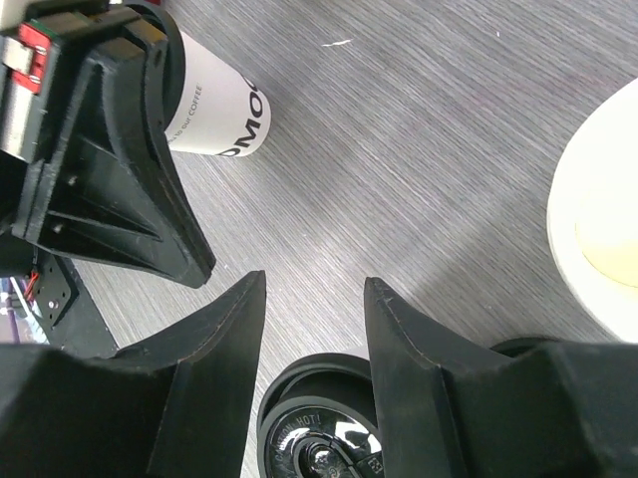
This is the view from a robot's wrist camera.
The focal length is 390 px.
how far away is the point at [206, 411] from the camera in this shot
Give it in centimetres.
Looks like 7.6 centimetres.
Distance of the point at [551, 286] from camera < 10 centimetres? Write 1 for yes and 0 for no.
0
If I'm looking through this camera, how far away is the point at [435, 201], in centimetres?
About 25.6 centimetres from the camera.
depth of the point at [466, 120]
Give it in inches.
That's 9.7 inches.
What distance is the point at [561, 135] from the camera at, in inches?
The point at [561, 135] sits about 8.7 inches away.
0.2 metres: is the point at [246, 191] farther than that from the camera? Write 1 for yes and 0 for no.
1
